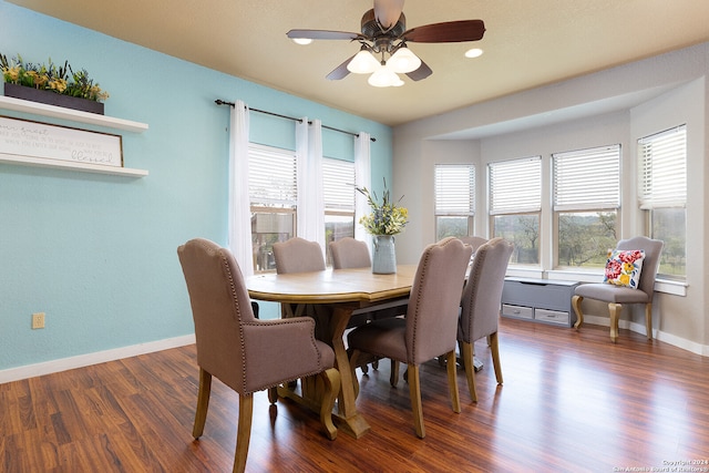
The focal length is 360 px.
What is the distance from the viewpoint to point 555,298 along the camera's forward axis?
13.8 feet

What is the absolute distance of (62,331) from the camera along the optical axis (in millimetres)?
2846

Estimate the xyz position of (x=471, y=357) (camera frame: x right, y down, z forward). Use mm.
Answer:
(747, 772, 2299)

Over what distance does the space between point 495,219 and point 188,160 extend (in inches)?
163

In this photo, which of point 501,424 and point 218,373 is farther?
point 501,424

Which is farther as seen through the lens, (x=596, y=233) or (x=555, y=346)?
(x=596, y=233)

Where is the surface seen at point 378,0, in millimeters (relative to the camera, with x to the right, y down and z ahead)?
(125, -1234, 1881)

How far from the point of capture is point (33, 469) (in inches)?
64.3

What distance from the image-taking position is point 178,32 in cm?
296

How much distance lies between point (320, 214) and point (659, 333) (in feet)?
12.4

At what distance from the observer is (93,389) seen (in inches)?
97.7

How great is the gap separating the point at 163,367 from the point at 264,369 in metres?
1.82

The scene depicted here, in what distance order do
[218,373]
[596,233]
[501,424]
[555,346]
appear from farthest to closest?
[596,233] → [555,346] → [501,424] → [218,373]

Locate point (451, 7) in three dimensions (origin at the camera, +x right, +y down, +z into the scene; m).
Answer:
(0.70, -1.66, 2.61)

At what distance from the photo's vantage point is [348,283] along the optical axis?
2215mm

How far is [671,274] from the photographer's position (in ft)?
12.0

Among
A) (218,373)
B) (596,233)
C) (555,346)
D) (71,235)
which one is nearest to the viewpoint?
(218,373)

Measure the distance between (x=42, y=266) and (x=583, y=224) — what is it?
5.58 meters

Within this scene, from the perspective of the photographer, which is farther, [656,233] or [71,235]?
[656,233]

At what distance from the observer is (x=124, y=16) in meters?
2.74

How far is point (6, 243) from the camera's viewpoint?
8.64ft

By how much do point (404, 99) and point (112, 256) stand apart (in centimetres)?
358

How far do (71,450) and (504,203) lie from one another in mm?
5158
